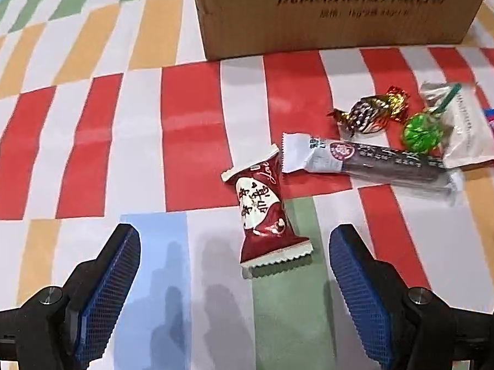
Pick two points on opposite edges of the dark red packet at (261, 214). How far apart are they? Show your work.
Physical size: about 5.1 cm
Opposite edges: (245, 166), (278, 262)
Size in the image = sqrt((278 - 245)^2 + (262 - 166)^2) = 102 px
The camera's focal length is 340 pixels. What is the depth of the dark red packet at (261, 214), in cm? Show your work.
Depth = focal length * physical size / size in the image = 340 * 5.1 / 102 = 17.0 cm
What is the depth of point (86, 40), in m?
0.28
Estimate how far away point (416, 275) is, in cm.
14.8
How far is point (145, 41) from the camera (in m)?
0.27
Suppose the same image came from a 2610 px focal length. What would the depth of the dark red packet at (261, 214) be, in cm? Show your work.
Depth = focal length * physical size / size in the image = 2610 * 5.1 / 102 = 130.5 cm
